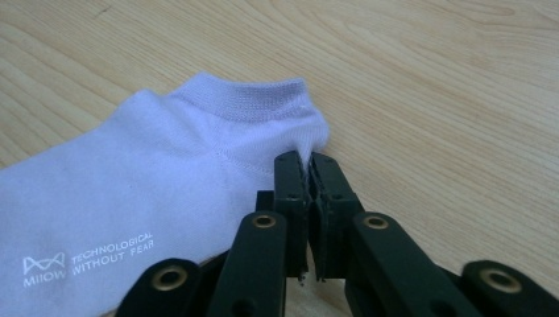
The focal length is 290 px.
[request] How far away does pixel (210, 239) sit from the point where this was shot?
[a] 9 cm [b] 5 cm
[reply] a
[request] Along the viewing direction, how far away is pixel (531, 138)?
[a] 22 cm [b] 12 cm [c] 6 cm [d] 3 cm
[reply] b
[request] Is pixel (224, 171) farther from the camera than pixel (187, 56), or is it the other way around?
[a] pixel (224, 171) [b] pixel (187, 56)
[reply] b
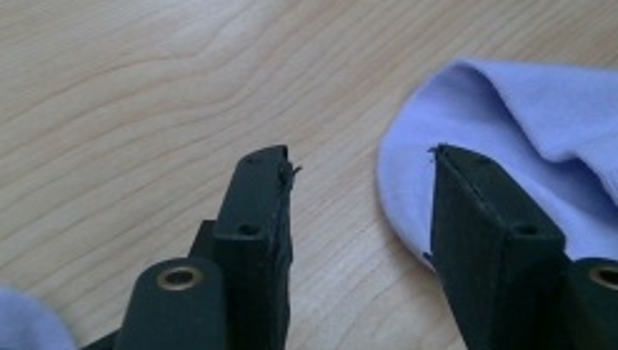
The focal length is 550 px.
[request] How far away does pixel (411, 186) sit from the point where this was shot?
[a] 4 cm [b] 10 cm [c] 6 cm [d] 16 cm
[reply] d
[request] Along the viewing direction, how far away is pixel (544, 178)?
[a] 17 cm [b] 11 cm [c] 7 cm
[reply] a
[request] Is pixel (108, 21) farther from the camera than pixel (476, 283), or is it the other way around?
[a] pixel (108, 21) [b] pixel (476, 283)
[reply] a
